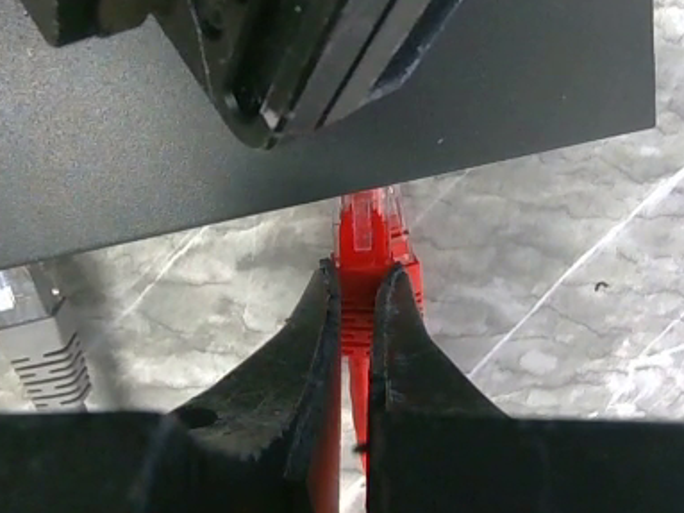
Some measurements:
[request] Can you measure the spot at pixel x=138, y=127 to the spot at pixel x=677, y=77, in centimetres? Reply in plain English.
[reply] Roughly 11.6 centimetres.
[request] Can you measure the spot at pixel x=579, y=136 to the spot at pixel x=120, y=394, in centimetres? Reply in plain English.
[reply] Roughly 12.1 centimetres.
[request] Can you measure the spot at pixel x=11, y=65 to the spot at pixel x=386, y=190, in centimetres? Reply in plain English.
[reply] Roughly 7.5 centimetres.
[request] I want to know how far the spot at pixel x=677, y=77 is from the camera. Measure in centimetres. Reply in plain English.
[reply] Close to 15.2 centimetres.
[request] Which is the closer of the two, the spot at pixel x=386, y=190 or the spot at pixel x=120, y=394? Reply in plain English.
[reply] The spot at pixel x=386, y=190 is the nearer one.
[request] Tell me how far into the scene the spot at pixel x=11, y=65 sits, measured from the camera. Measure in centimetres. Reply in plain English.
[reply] Approximately 12.0 centimetres.
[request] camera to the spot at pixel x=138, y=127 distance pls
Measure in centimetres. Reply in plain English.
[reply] That's 12.4 centimetres.
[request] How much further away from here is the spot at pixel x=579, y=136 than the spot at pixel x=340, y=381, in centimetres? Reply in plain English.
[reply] Around 3.8 centimetres, I think.
